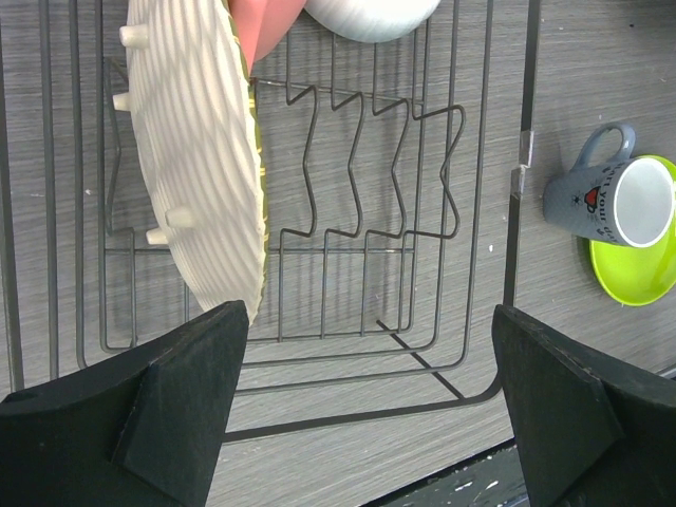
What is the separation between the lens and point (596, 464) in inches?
3.04

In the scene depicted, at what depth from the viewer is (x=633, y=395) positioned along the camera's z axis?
0.069m

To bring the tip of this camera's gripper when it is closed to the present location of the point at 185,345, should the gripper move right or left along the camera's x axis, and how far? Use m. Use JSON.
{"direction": "left", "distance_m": 0.044}

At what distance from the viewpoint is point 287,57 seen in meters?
0.302

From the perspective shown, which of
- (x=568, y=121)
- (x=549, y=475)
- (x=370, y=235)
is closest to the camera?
(x=549, y=475)

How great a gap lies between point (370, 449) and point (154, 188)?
278 millimetres

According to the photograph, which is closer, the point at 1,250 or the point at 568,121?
the point at 1,250

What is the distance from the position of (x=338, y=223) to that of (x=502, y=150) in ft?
0.530

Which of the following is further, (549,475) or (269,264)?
(269,264)

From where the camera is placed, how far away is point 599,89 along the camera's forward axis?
41.2cm

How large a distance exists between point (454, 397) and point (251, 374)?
18.2 cm

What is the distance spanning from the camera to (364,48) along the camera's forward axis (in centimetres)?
33.5

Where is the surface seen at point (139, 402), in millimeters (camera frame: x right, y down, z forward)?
(-36, 27, 86)

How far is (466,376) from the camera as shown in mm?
401

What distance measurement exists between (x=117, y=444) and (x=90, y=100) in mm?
266

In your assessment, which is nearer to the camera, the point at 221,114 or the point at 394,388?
the point at 221,114

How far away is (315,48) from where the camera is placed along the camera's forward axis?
0.324m

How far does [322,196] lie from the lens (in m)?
0.339

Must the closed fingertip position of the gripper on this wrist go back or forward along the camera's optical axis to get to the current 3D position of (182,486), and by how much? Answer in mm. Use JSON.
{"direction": "back", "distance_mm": 46}

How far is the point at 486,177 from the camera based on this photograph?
38.3cm

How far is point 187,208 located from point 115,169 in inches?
5.76

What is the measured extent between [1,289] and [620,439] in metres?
0.324

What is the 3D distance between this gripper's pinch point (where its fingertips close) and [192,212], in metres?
0.077

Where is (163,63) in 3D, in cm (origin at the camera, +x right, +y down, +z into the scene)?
(-6.2, -6.7, 16.7)

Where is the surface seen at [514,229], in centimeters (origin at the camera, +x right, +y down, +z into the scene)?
(15.9, -2.1, 39.9)

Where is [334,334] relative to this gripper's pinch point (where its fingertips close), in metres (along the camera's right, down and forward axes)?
(-0.012, 0.040, 0.184)

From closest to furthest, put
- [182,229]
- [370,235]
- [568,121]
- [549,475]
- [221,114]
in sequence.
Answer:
[549,475] → [221,114] → [182,229] → [370,235] → [568,121]
